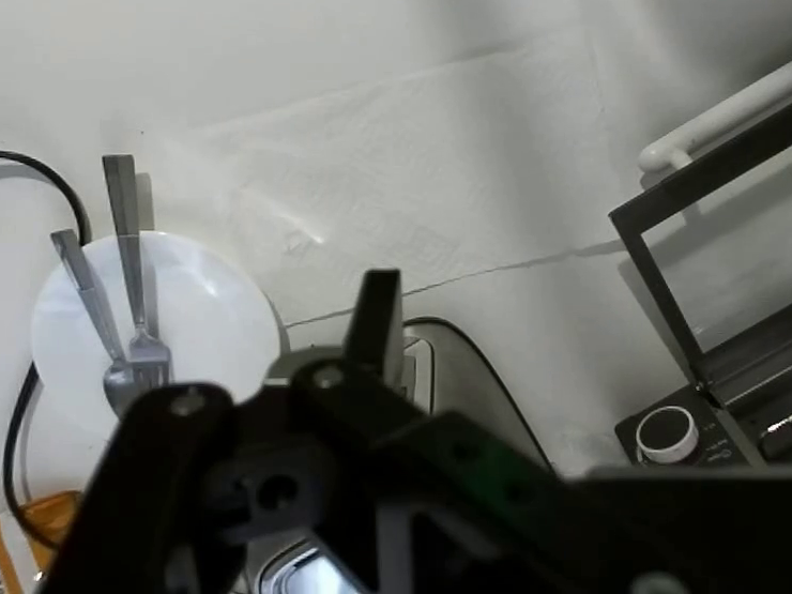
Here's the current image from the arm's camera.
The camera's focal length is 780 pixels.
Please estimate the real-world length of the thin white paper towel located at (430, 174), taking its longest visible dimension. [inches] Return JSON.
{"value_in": 10.8}
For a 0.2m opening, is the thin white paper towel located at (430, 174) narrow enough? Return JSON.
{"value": true}
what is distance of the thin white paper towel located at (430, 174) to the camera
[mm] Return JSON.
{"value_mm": 551}
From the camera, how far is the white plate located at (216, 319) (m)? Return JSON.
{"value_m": 0.568}
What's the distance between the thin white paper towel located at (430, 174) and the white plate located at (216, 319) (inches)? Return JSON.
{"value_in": 7.4}
